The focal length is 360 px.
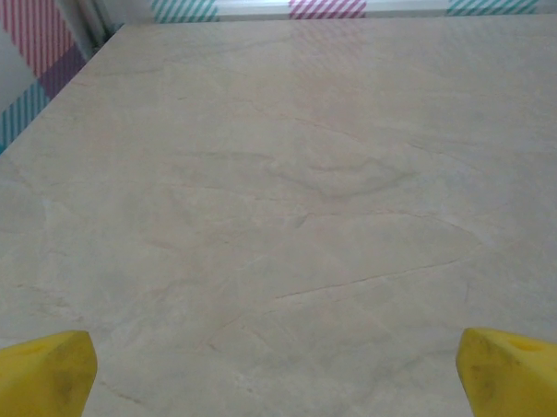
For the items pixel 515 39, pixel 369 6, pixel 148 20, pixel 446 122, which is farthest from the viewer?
pixel 148 20

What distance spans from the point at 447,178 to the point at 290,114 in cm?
12.8

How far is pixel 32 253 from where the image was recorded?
22.4 cm

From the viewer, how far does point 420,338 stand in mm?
171

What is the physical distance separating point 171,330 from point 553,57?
14.70 inches

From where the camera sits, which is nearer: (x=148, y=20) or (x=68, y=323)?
(x=68, y=323)

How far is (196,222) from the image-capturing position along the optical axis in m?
0.229

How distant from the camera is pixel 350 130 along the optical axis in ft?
0.900

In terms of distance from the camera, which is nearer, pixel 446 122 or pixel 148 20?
pixel 446 122

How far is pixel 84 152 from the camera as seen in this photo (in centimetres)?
28.6

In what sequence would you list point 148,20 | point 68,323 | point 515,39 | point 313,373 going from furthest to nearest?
point 148,20 > point 515,39 > point 68,323 > point 313,373

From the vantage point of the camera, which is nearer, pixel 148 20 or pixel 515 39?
pixel 515 39

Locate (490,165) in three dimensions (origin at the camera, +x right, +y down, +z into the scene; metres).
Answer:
(0.139, -0.029, 0.239)

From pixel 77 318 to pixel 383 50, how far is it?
0.334 m

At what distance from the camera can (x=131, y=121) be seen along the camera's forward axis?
30.8cm

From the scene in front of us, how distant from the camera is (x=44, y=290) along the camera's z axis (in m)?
0.205

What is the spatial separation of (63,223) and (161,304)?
0.333 feet

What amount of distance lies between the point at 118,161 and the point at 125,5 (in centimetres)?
28.5

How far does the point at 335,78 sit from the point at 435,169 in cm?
13.2

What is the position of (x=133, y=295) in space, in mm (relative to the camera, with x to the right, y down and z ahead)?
(-81, 48, 199)

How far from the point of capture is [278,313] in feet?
0.608

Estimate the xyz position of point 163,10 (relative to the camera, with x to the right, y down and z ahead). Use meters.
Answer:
(-0.142, -0.245, 0.445)

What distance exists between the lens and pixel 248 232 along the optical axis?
0.220 meters
